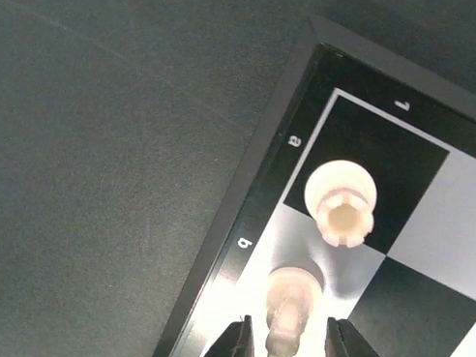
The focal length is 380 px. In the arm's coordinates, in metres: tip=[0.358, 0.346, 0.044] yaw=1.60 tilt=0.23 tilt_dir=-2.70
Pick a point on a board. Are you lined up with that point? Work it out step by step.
Board: at (466, 287)
Going straight down, the gripper lands at: (289, 339)
Offset right in the picture ~ 0.046 m
Offset up in the picture ~ 0.009 m
Picture right, in the arm's axes = (cos(yaw), sin(yaw)) = (cos(1.60), sin(1.60)) = (-0.029, 1.000)
Picture up, in the arm's axes = (-sin(yaw), cos(yaw)) = (-1.000, -0.029)
Move = offset right * picture right + offset up * picture up = 0.046 * (-0.029, 1.000) + 0.009 * (-1.000, -0.029) = (-0.010, 0.046) m
New position = tip + move = (0.358, 0.346) + (-0.010, 0.046) = (0.348, 0.392) m
Length of the move = sqrt((-0.010)**2 + 0.046**2) = 0.047 m
Lined up (within 0.02 m)? 0.047 >= 0.02, so no
